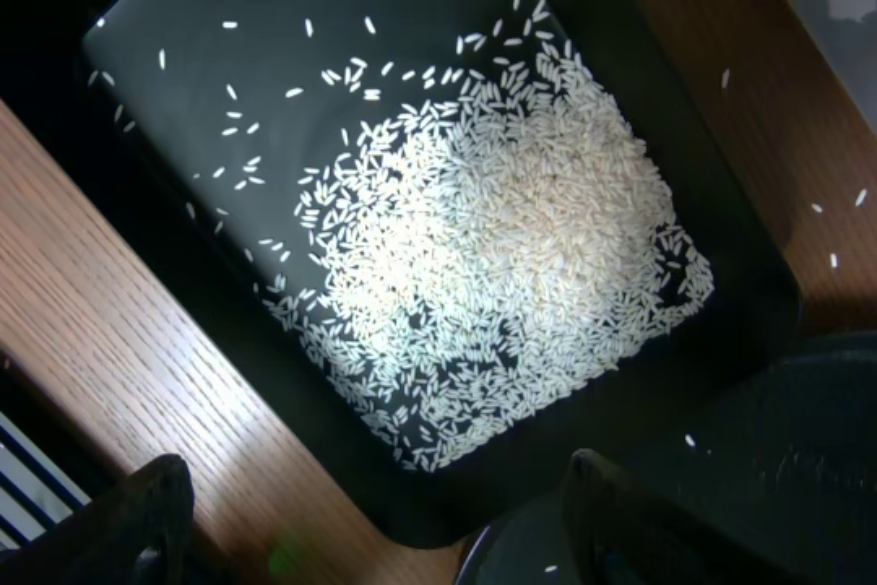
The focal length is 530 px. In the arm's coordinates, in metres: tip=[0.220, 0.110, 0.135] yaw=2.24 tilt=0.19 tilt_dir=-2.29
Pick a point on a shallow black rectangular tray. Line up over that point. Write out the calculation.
Shallow black rectangular tray: pixel (426, 506)
Where the gripper would land: (385, 283)
Error right in the image ≈ 0.020 m
Error up in the image ≈ -0.104 m
Image right, in the arm's axes = (cos(yaw), sin(yaw)) = (cos(2.24), sin(2.24)) = (-0.620, 0.784)
Image up, in the arm's axes = (-sin(yaw), cos(yaw)) = (-0.784, -0.620)
Move = error right · image right + error up · image up = 0.020 · (-0.620, 0.784) + (-0.104) · (-0.784, -0.620) = (0.069, 0.080) m
New position = tip + move = (0.220, 0.110) + (0.069, 0.080) = (0.289, 0.190) m
Distance to move = √(0.069² + 0.080²) = 0.106 m
Lined up before the move (within 0.02 m)? 0.106 ≥ 0.02, so no
